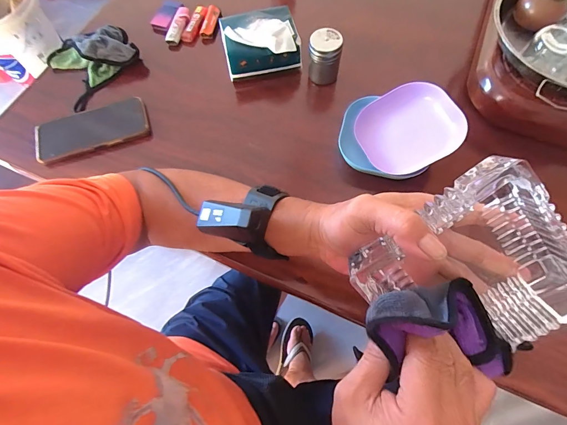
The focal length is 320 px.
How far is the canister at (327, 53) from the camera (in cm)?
51.7
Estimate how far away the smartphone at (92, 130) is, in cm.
49.4
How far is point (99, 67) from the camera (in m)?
0.525
